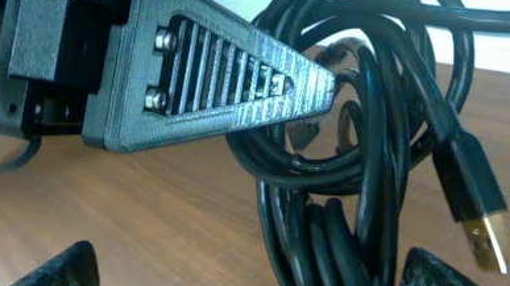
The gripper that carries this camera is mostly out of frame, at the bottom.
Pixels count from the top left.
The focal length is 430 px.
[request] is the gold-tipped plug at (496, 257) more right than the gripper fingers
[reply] Yes
